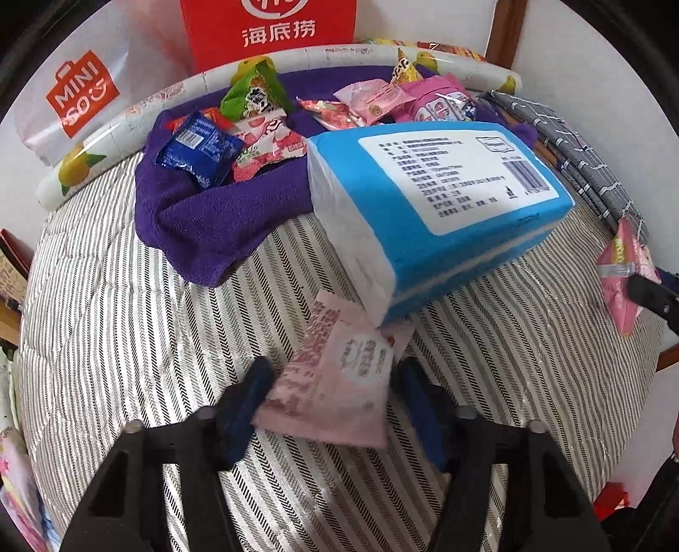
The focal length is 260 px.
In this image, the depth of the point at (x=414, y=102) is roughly 18 cm.
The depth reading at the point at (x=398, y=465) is 10 cm.
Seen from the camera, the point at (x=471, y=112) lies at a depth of 17 cm.
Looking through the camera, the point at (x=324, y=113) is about 20 cm away.
